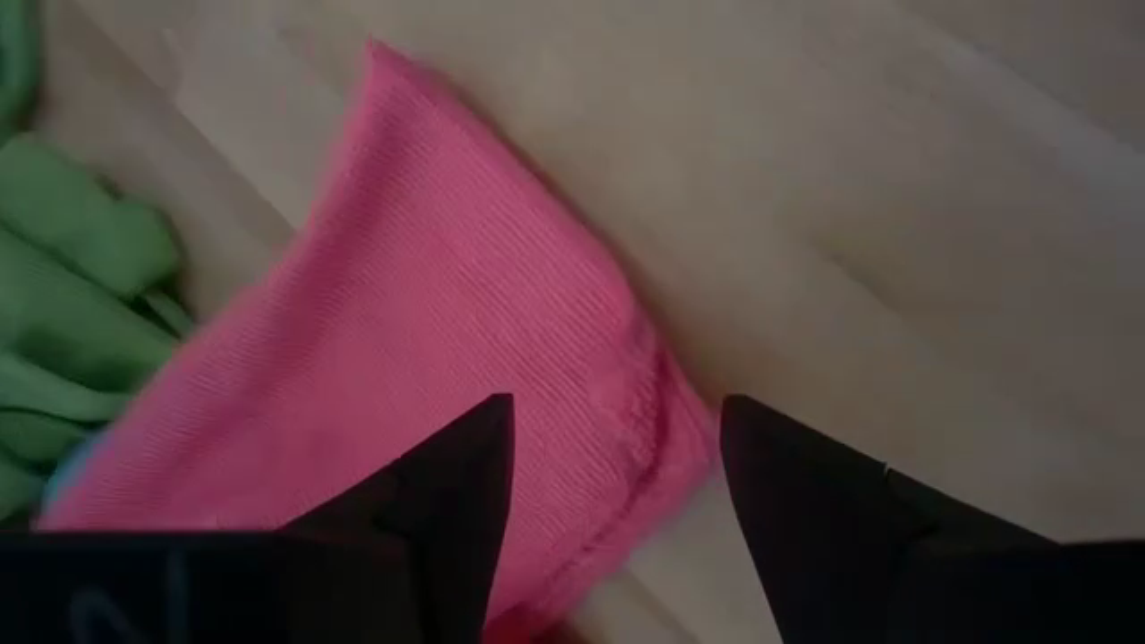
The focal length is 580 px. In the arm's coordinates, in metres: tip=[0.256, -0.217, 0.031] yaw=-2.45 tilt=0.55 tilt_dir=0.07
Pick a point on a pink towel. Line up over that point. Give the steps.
Pink towel: at (442, 297)
Going straight down, the gripper lands at: (669, 406)
Offset right in the image ≈ -0.066 m
Offset up in the image ≈ 0.025 m
Image right, in the arm's axes = (cos(yaw), sin(yaw)) = (cos(-2.45), sin(-2.45)) = (-0.770, -0.638)
Image up, in the arm's axes = (-sin(yaw), cos(yaw)) = (0.638, -0.770)
Move = offset right × image right + offset up × image up = -0.066 × (-0.770, -0.638) + 0.025 × (0.638, -0.770) = (0.067, 0.023) m
Goal = tip + move = (0.256, -0.217) + (0.067, 0.023) = (0.323, -0.194) m
Length of the move = √(0.067² + 0.023²) = 0.071 m
Lined up already (within 0.02 m)? 0.071 ≥ 0.02, so no
